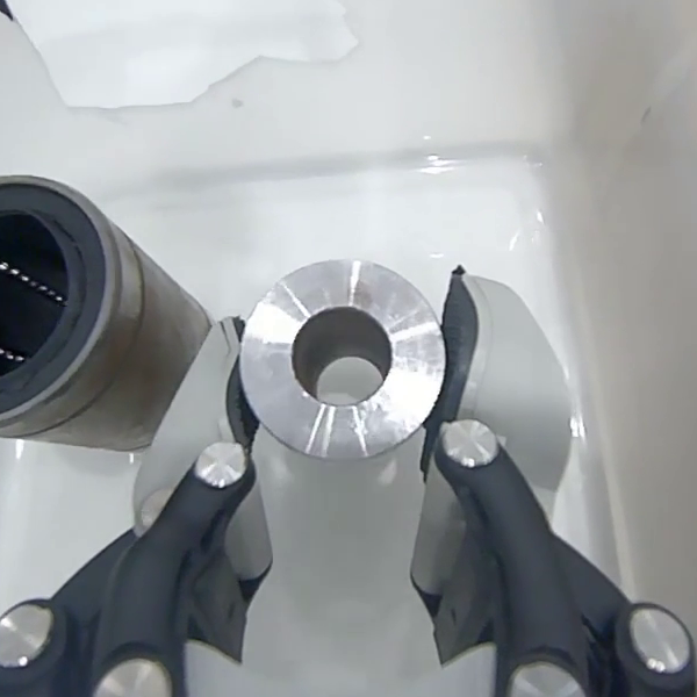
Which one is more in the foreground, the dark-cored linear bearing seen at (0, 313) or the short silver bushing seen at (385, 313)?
short silver bushing
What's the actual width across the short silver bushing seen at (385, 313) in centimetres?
3.9
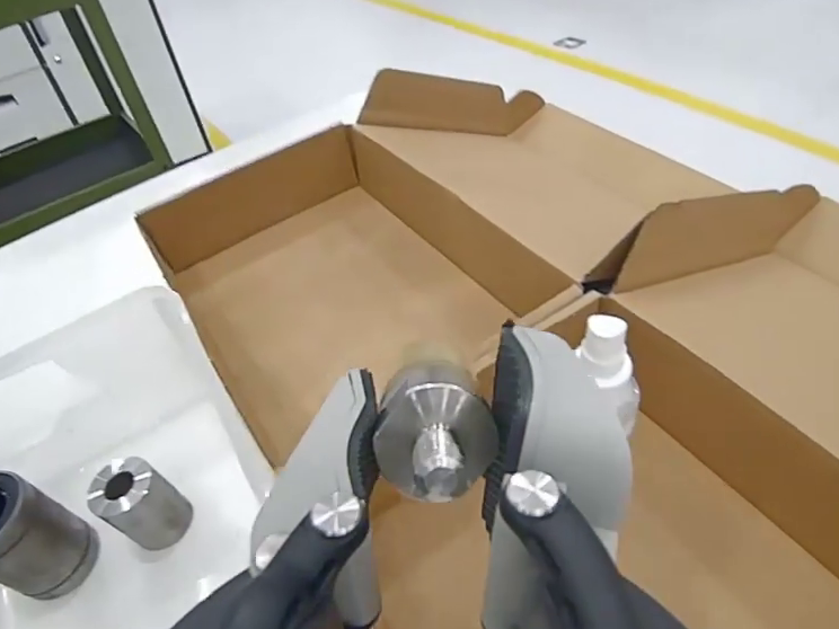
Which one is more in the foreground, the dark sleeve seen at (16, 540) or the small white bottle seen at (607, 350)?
small white bottle
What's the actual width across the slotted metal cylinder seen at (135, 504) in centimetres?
3.7
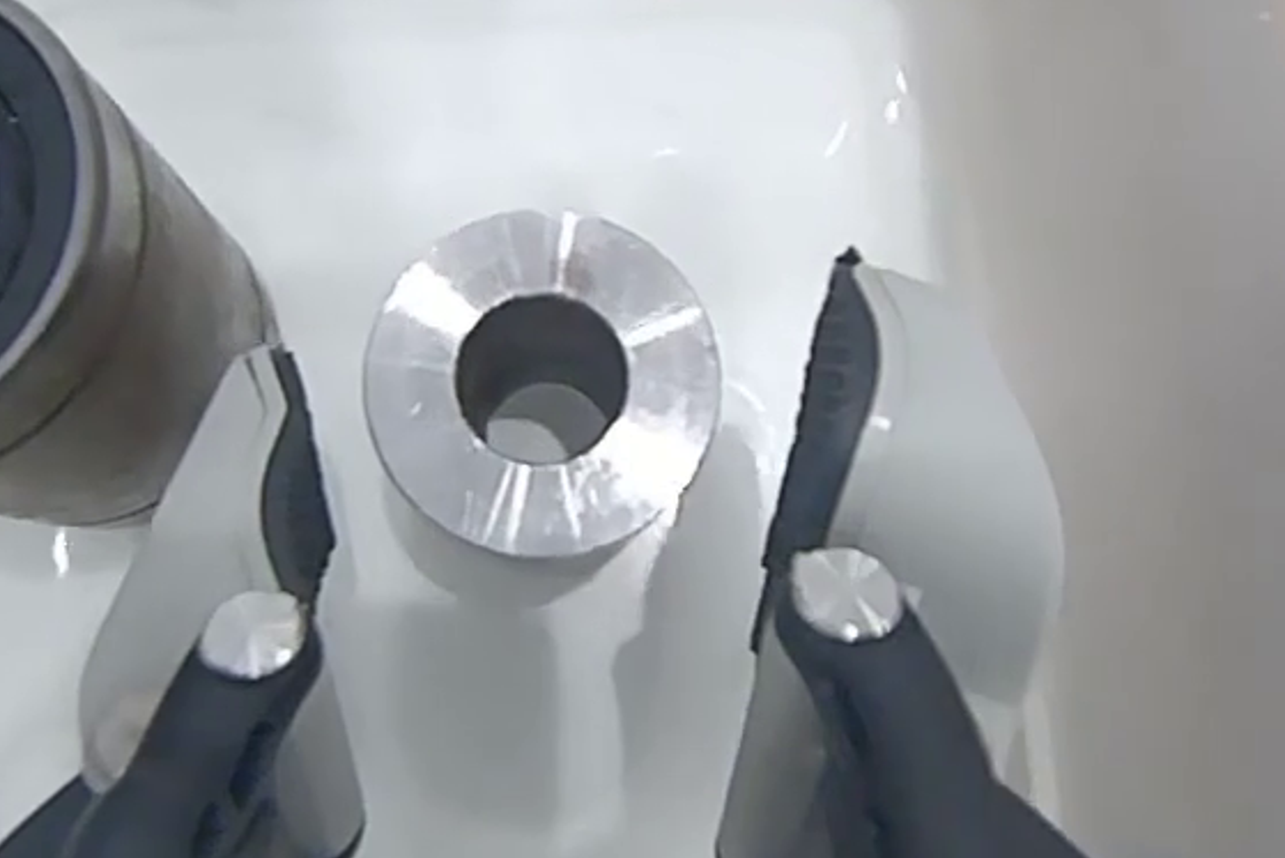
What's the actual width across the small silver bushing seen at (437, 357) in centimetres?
3.8
